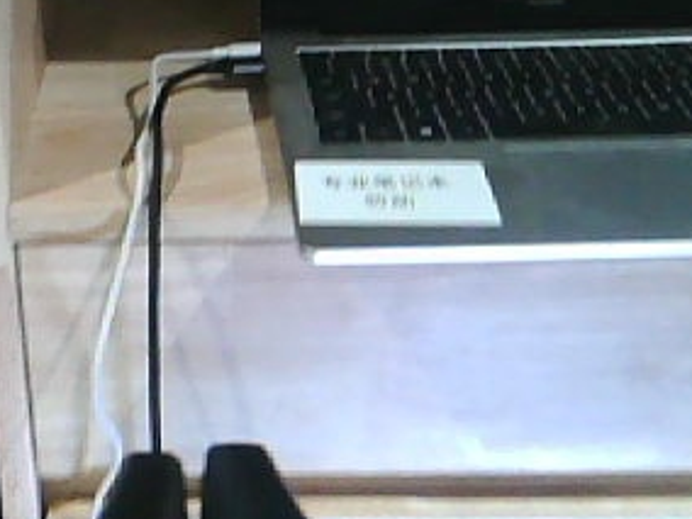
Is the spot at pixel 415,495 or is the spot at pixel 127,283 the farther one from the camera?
the spot at pixel 415,495
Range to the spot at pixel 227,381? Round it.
22 in
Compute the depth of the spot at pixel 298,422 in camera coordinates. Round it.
23 in
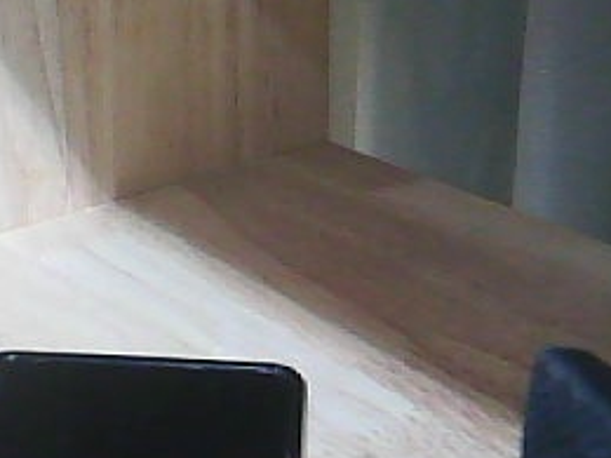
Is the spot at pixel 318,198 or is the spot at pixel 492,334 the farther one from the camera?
the spot at pixel 318,198
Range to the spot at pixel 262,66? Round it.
16 in
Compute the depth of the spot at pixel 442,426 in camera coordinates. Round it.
11 in
